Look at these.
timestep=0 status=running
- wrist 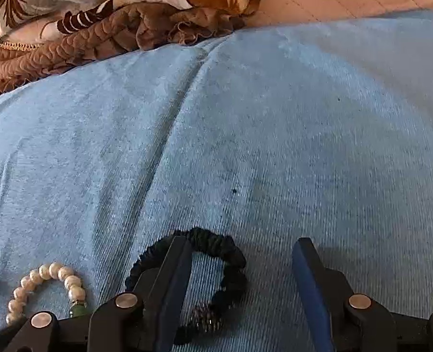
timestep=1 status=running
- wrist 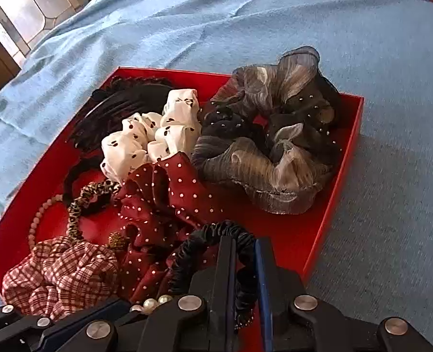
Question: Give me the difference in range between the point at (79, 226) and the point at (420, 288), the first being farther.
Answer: 3.2 in

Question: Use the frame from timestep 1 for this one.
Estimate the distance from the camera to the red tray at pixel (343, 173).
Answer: 5.9 in

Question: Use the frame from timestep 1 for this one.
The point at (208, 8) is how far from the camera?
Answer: 14.4 in

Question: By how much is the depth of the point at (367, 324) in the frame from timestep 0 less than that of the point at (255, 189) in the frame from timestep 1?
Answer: 3.4 in

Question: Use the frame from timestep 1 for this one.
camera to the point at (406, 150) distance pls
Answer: 6.9 in

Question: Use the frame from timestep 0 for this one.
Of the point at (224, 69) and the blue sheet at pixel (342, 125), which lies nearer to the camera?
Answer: the blue sheet at pixel (342, 125)

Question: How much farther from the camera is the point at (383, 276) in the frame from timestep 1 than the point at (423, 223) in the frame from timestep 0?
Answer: 1.0 in

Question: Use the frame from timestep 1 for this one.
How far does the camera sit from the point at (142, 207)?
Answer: 6.5 in

